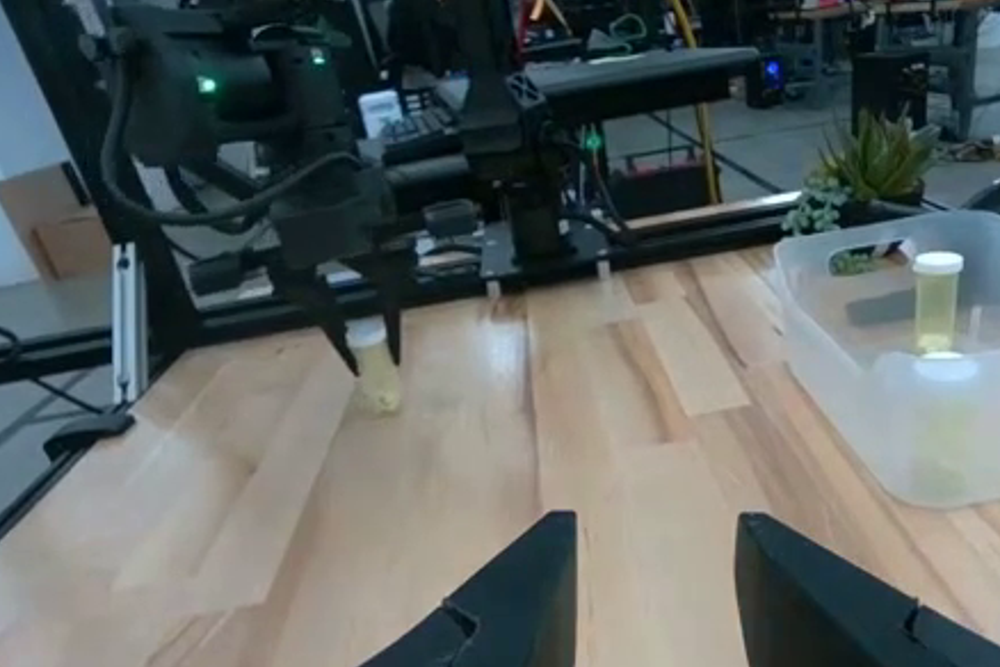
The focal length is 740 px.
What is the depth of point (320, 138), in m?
0.424
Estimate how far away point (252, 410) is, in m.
0.569
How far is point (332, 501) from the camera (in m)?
0.433
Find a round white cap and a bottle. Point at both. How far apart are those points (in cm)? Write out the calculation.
Round white cap: pixel (364, 330), depth: about 50.3 cm
Bottle: pixel (380, 382), depth: about 51.7 cm
Gap across the image: about 3.6 cm
Depth gap = 51.7 - 50.3 = 1.4 cm
Straight-line distance = sqrt(gap across the image^2 + depth gap^2) = sqrt(3.6^2 + 1.4^2) = 3.9 cm
